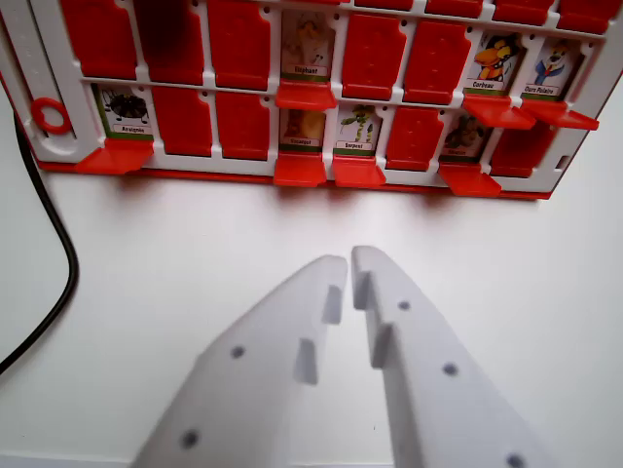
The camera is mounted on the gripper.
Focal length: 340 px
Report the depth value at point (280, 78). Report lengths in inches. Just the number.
7

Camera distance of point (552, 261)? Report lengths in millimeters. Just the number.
221

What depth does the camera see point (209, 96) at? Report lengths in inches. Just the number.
7

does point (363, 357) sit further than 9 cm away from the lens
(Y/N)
Y.

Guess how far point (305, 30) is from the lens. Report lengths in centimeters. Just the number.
16

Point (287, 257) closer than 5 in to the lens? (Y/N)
N.

